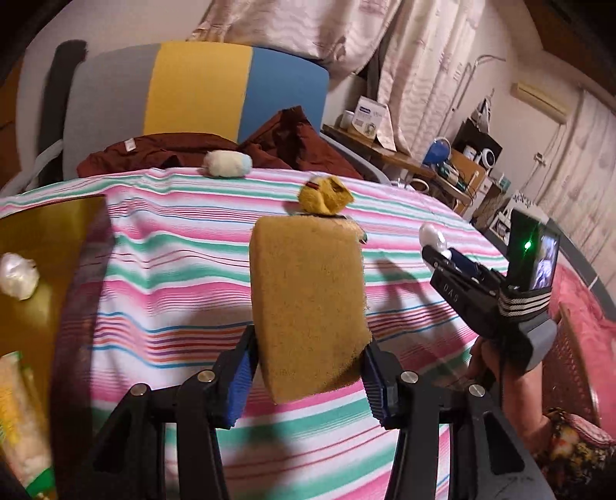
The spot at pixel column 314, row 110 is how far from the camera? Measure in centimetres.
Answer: 86.7 centimetres
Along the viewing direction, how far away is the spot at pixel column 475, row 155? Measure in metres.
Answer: 1.672 metres
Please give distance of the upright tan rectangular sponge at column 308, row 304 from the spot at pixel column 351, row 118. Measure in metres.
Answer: 1.356 metres
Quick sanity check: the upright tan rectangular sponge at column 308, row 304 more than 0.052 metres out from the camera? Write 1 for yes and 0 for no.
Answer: 1
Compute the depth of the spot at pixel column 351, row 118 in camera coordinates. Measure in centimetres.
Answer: 111.4 centimetres
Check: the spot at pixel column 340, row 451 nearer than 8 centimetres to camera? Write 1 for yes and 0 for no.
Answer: 0
